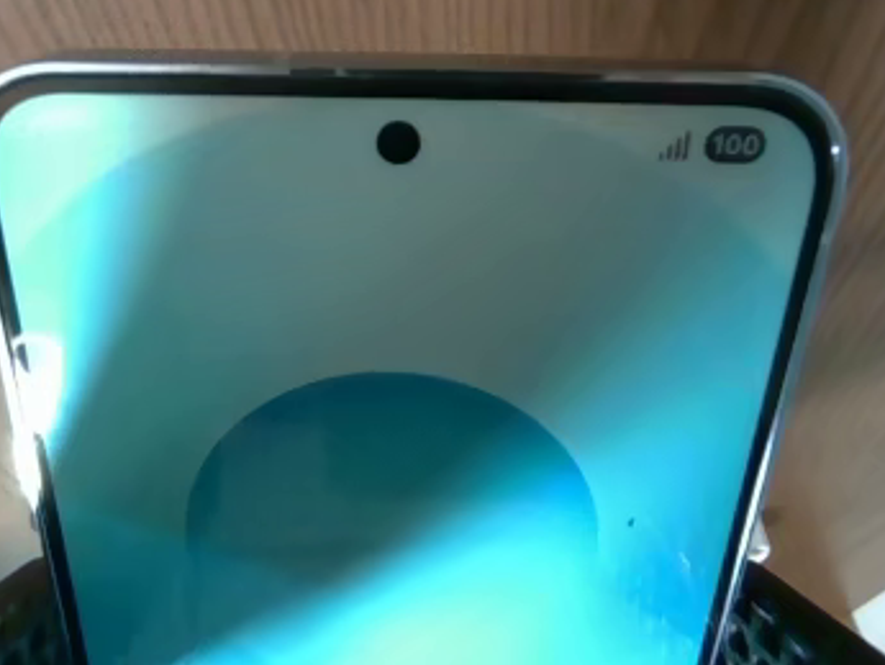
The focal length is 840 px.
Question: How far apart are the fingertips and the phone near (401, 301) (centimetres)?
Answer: It's 4.2 cm.

